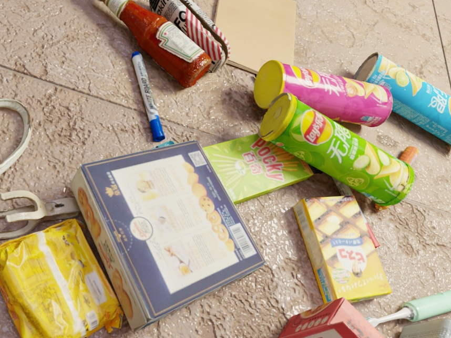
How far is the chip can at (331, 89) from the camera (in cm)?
73.7
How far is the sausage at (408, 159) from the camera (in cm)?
74.7
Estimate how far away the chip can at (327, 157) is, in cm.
66.8
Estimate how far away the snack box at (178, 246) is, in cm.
56.0
